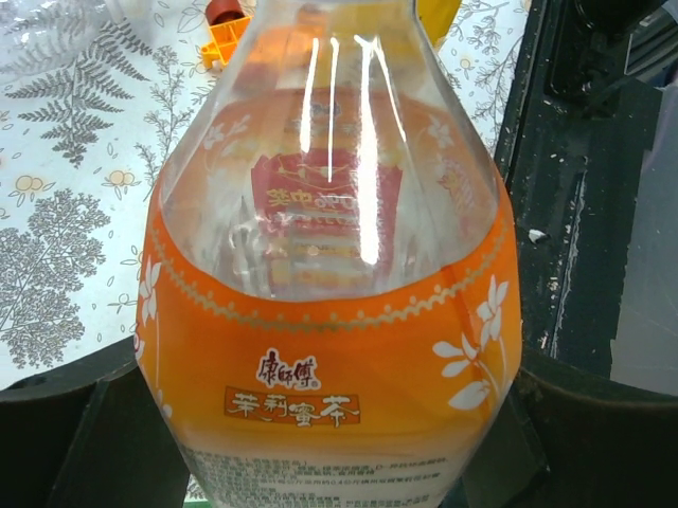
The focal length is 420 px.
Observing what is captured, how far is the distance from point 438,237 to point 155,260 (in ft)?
0.16

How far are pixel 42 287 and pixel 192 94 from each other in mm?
172

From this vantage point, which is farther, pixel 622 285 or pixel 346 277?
pixel 622 285

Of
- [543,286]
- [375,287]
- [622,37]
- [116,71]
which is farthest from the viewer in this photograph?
[622,37]

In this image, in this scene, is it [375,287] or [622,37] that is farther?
[622,37]

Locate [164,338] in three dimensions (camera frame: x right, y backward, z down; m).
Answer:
(-0.028, -0.069, 0.013)

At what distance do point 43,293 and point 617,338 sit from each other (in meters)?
0.44

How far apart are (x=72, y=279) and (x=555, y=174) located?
1.279 feet

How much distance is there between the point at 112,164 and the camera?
0.29 m

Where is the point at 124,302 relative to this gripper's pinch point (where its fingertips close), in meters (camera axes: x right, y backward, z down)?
(-0.140, -0.133, 0.012)

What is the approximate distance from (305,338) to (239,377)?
1.2cm

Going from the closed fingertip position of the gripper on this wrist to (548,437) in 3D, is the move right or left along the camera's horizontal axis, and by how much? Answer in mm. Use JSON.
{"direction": "right", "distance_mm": 18}

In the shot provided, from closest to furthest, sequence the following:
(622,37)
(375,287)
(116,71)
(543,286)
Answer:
(375,287) < (116,71) < (543,286) < (622,37)

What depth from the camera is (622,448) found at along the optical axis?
1.21 inches

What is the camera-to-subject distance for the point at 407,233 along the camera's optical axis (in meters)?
0.07

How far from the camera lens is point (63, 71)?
0.976 ft

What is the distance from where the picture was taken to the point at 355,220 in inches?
2.58

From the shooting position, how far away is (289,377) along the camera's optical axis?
0.202ft

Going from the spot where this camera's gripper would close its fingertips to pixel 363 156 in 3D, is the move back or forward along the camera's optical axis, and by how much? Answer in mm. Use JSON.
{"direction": "back", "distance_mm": 78}

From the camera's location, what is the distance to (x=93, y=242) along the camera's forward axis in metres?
0.28

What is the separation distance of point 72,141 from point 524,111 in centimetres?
36.5

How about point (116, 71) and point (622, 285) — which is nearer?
point (116, 71)

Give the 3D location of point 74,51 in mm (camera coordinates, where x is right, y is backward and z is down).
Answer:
(-187, -300, -151)

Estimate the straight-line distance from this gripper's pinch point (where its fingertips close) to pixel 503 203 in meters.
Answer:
0.08

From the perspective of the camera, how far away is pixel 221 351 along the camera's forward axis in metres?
0.06

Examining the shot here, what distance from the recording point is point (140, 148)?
11.77 inches

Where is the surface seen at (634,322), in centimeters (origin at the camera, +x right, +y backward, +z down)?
(25.8, -34.9, 5.5)
